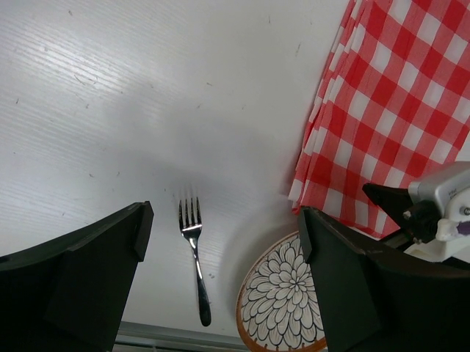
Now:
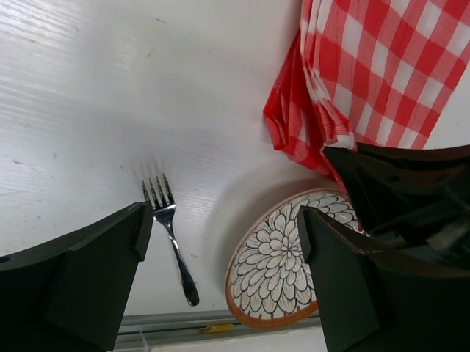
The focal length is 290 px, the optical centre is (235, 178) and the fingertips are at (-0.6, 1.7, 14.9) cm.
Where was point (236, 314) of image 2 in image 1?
[243, 338]
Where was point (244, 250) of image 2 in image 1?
[256, 276]
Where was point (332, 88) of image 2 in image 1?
[336, 142]
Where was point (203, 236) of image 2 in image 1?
[221, 259]
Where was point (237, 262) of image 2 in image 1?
[249, 287]
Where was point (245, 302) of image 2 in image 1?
[253, 328]
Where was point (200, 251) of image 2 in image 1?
[217, 272]
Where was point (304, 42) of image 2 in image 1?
[316, 110]
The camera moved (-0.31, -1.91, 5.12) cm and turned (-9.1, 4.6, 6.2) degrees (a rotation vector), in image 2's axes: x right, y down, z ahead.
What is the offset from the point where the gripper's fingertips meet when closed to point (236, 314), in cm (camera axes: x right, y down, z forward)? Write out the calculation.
Match in image 1: (243, 338)
Lens distortion: small
Corrected for the turn = (243, 338) rotated by (9.1, -4.6, -6.2) degrees = (234, 282)
Parallax in y = 282 - 314 = -32 px
Pixels from centre = 282 - 178 = 104 px
Depth = (focal length · move down - pixels from centre · move ahead) / parallax = (290 · (-1.91) - 104 · 5.12) / (-32) = (-553.9 - 532.48) / (-32) = -1086.38 / (-32) = 33.9 cm
Right of the camera ≈ 0.1 cm
Down from the camera ≈ 16.1 cm
From the fingertips = (right, down, depth) - fingertips = (0.1, 16.1, 33.9) - (-0.6, 1.7, 14.9) = (0.7, 14.4, 19.0) cm
If I closed now, would that point be between the fingertips? no
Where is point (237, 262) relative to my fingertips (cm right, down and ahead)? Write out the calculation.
Match in image 1: (249, 287)
Lens distortion: small
Corrected for the turn = (249, 287) rotated by (9.1, -4.6, -6.2) degrees = (234, 236)
Parallax in y = 236 - 262 = -26 px
Pixels from centre = 236 - 178 = 58 px
Depth = (focal length · move down - pixels from centre · move ahead) / parallax = (290 · (-1.91) - 58 · 5.12) / (-26) = (-553.9 - 296.96) / (-26) = -850.86 / (-26) = 32.7 cm
Right of the camera = (x - centre x) · depth / focal length = (237 - 235) · 32.7 / 290 = 0.2 cm
Down from the camera = (y - centre y) · depth / focal length = (262 - 178) · 32.7 / 290 = 9.5 cm
From the fingertips = (right, down, depth) - fingertips = (0.2, 9.5, 32.7) - (-0.6, 1.7, 14.9) = (0.8, 7.8, 17.8) cm
If I closed now, would that point be between the fingertips? no
